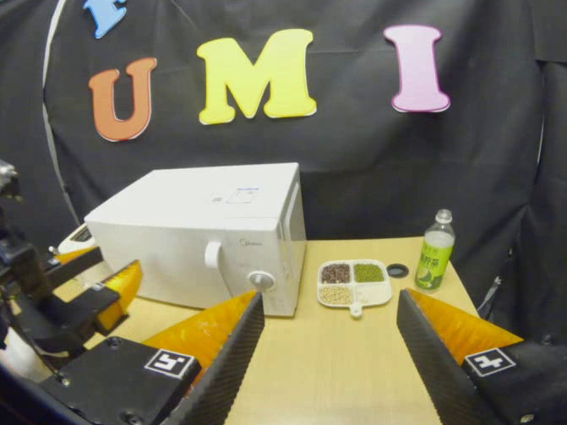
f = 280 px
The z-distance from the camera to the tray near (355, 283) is 572 millimetres.
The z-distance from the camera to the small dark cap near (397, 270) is 593 millimetres.
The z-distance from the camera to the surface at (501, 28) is 431 millimetres.
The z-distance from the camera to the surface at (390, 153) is 729 millimetres.
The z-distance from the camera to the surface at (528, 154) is 602 millimetres.
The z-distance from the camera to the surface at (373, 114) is 691 millimetres.
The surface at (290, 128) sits 752 millimetres from the camera.
